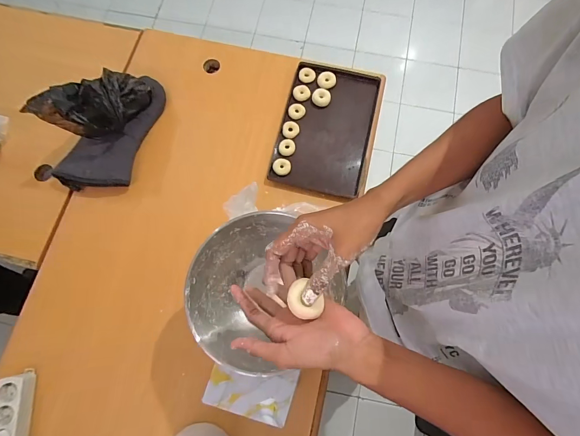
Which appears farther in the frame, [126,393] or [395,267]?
[126,393]

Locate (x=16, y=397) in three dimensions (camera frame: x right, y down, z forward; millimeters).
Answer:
(-578, 382, 697)

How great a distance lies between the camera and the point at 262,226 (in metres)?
0.587

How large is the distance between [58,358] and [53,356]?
10 mm

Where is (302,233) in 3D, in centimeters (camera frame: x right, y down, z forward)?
(1.5, 1.7, 33.2)

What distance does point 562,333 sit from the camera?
0.641 ft

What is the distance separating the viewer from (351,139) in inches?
33.95

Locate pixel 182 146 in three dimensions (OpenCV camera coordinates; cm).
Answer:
(-29.1, -19.5, 88.7)

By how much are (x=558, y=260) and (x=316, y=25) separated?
6.043 ft

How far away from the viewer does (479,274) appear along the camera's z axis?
0.288 meters

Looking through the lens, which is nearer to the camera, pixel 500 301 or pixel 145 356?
pixel 500 301

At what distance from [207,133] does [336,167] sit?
0.377 m

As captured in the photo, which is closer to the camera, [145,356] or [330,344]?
[330,344]

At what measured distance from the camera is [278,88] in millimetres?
931

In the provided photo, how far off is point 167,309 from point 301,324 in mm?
660

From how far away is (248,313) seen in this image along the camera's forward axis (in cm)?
38.3

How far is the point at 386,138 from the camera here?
5.200ft

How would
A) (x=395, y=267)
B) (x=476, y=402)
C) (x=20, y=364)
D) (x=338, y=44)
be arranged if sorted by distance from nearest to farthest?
(x=476, y=402) → (x=395, y=267) → (x=20, y=364) → (x=338, y=44)

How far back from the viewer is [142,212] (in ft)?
2.843

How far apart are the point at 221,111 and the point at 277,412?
76.8 cm

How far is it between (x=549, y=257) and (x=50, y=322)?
965mm

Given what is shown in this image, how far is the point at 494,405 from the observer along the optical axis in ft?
0.965

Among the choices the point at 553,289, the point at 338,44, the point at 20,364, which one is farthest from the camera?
the point at 338,44
